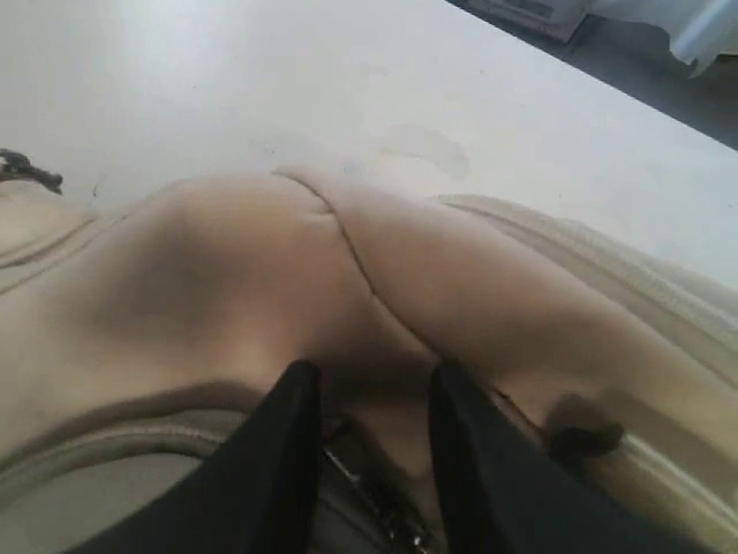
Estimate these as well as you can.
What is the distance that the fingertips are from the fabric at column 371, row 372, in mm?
7 mm
